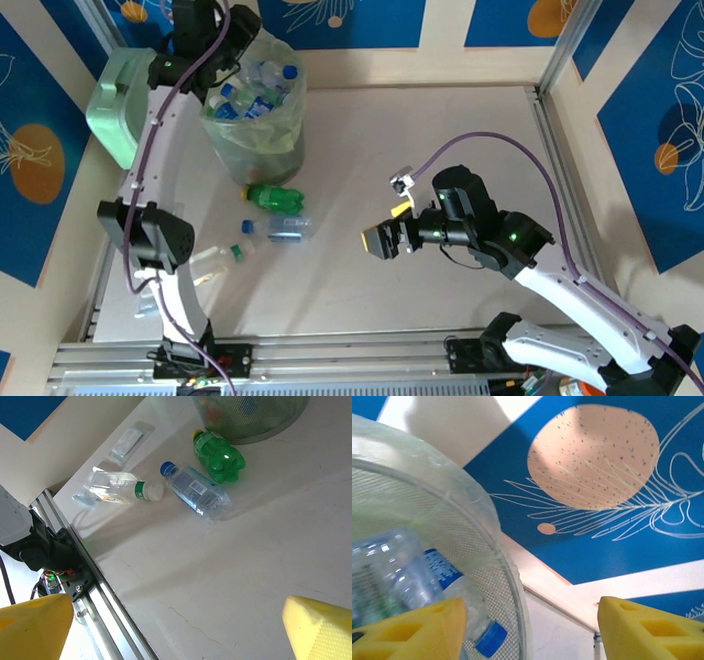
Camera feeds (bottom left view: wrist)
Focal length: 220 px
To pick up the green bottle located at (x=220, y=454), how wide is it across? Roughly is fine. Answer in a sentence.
A gripper closing on the green bottle located at (x=220, y=454) needs an opening of about 2 inches.
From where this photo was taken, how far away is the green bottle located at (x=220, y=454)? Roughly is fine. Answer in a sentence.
From where the picture was taken, the green bottle located at (x=220, y=454) is about 14 inches away.
